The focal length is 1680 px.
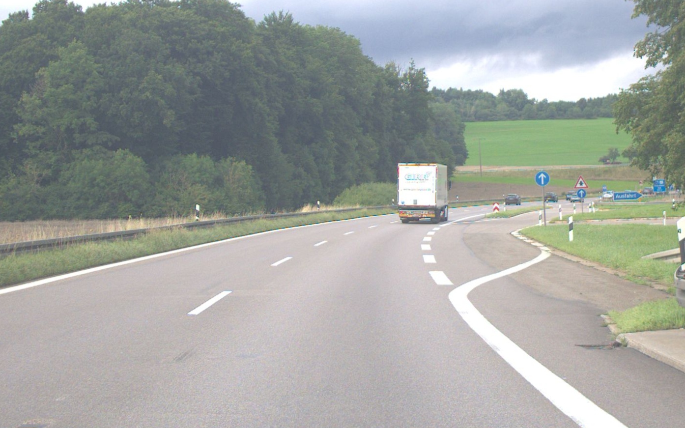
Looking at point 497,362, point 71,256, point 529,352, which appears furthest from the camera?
point 71,256

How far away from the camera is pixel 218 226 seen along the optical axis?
62.0 m

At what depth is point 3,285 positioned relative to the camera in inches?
1147

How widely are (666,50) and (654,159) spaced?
5002 mm

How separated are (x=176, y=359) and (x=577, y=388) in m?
4.21

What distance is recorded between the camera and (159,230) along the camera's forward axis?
49653mm

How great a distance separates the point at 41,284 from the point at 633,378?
17212 mm

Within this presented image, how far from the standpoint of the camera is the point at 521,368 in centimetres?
1571

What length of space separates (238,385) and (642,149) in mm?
62972

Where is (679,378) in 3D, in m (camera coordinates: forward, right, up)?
(14.77, 2.96, -1.43)

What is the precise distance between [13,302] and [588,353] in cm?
1033

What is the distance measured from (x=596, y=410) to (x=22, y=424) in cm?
423

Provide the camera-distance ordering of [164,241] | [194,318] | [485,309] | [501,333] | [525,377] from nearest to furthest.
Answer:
1. [525,377]
2. [501,333]
3. [194,318]
4. [485,309]
5. [164,241]

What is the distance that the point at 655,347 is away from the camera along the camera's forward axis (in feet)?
57.9

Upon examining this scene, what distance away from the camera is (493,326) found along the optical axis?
20.9m

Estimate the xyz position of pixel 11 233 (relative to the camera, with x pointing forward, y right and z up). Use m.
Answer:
(33.20, -6.52, -0.39)

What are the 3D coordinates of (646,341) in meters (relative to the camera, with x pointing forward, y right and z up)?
(18.43, 3.34, -1.39)

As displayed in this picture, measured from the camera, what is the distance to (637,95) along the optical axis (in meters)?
76.6

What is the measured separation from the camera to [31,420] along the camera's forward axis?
37.3ft

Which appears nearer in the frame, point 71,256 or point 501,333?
point 501,333

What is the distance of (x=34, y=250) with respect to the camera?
33895 millimetres

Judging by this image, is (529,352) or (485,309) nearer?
(529,352)

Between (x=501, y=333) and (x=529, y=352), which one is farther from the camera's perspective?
(x=501, y=333)
